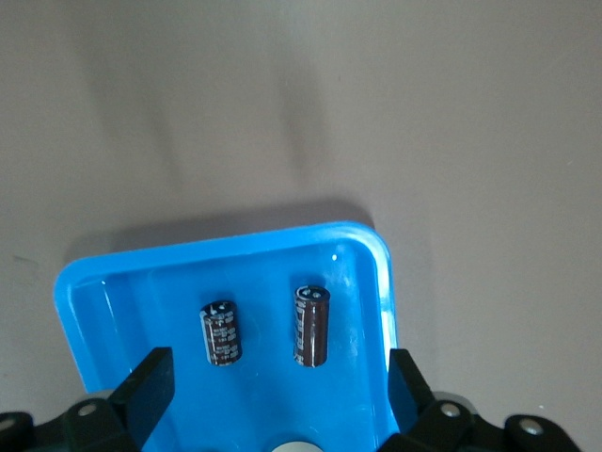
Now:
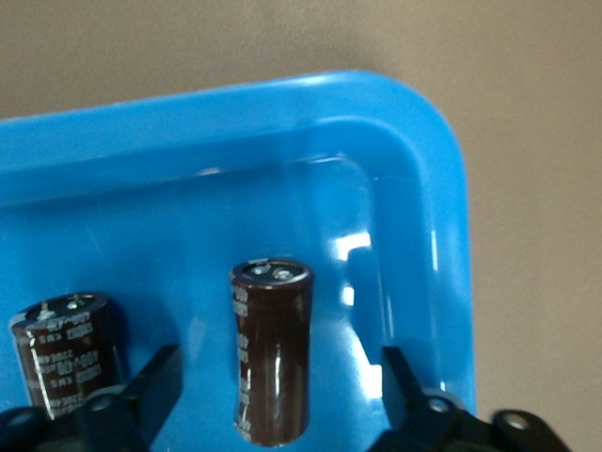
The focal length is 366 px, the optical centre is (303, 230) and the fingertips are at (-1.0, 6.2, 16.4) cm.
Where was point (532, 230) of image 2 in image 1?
[430, 269]
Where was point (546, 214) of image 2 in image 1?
[436, 261]
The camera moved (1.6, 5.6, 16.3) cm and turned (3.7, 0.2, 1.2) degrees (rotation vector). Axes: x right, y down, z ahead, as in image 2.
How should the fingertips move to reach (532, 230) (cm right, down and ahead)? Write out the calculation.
Match in image 1: (430, 269)
Lens distortion: small
Without the rotation = (430, 269) rotated by (-3.7, -0.2, -1.2) degrees = (431, 290)
Shift in x = 431 − 532 = -101 px
Pixels from centre = 431 − 303 = 128 px
Depth = (focal length × move right − pixels from centre × move ahead) / shift = (366 × 1.6 − 128 × 16.3) / (-101) = (585.6 − 2086.4) / (-101) = -1500.8 / (-101) = 14.9 cm
Right of the camera = (x − centre x) × depth / focal length = (532 − 303) × 14.9 / 366 = 9.3 cm
Down from the camera = (y − centre y) × depth / focal length = (230 − 230) × 14.9 / 366 = 0.0 cm
From the fingertips = (right, down, depth) − fingertips = (9.3, 0.0, 14.9) − (-1.0, 6.2, 16.4) = (10.3, -6.2, -1.5) cm
Would the fingertips close on that exact spot? no
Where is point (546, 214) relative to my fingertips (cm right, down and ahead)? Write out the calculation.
Match in image 1: (436, 261)
Lens distortion: small
Without the rotation = (436, 261) rotated by (-3.7, -0.2, -1.2) degrees = (436, 282)
Shift in x = 436 − 546 = -110 px
Pixels from centre = 436 − 303 = 133 px
Depth = (focal length × move right − pixels from centre × move ahead) / shift = (366 × 1.6 − 133 × 16.3) / (-110) = (585.6 − 2167.9) / (-110) = -1582.3 / (-110) = 14.4 cm
Right of the camera = (x − centre x) × depth / focal length = (546 − 303) × 14.4 / 366 = 9.6 cm
Down from the camera = (y − centre y) × depth / focal length = (214 − 230) × 14.4 / 366 = -0.6 cm
From the fingertips = (right, down, depth) − fingertips = (9.6, -0.6, 14.4) − (-1.0, 6.2, 16.4) = (10.6, -6.8, -2.0) cm
Would the fingertips close on that exact spot? no
